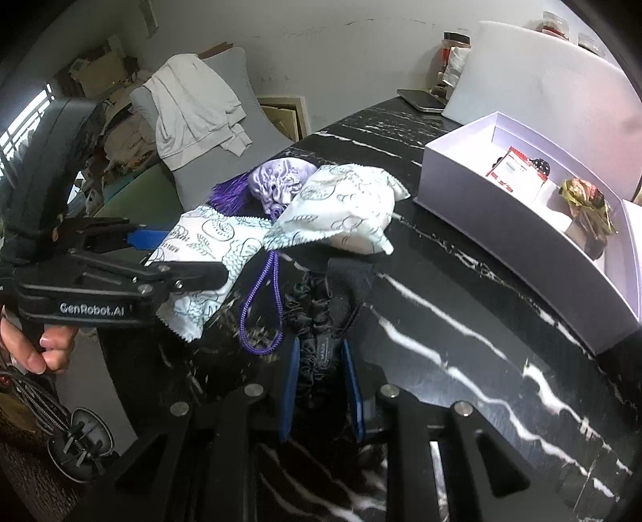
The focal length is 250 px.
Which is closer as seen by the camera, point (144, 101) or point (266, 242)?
point (266, 242)

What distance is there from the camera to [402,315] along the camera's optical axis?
143 mm

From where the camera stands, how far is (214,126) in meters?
0.628

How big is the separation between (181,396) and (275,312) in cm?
8.6

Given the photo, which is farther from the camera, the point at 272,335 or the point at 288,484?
the point at 272,335

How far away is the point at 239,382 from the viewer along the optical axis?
0.132 meters

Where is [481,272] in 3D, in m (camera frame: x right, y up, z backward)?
(0.116, 0.004, -0.150)

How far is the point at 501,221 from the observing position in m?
0.128

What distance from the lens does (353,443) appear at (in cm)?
10.6

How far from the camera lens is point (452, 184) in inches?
5.76

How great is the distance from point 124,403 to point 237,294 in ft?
0.432

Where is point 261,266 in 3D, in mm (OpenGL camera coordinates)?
(-43, 8, -177)

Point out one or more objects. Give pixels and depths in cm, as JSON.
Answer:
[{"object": "open pale lilac gift box", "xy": [478, 192], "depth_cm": 13.1}, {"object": "black drawstring pouch", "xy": [317, 321], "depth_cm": 12.0}, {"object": "small red-and-white card", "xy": [514, 168], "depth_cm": 17.2}]

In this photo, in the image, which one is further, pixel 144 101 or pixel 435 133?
pixel 144 101

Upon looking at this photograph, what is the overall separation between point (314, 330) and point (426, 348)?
0.066 metres

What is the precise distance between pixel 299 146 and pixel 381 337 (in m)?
0.249

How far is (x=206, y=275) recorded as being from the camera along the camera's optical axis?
136 millimetres

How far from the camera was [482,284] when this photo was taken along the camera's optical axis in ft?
0.473
